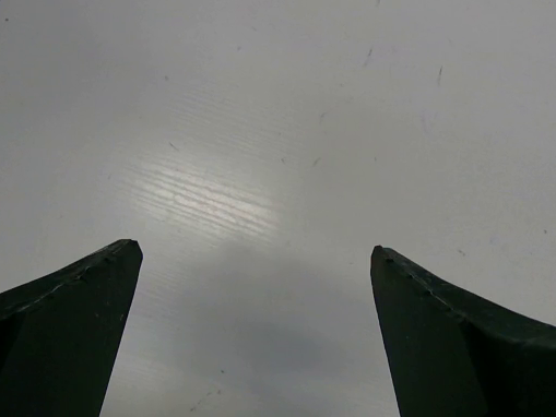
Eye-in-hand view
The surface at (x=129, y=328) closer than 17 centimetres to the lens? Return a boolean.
False
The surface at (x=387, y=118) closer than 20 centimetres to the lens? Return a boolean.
False
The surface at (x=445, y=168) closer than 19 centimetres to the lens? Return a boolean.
False
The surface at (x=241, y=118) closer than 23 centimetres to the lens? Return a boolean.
False
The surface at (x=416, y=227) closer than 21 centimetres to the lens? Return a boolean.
False
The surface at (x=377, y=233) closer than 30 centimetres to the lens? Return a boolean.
False
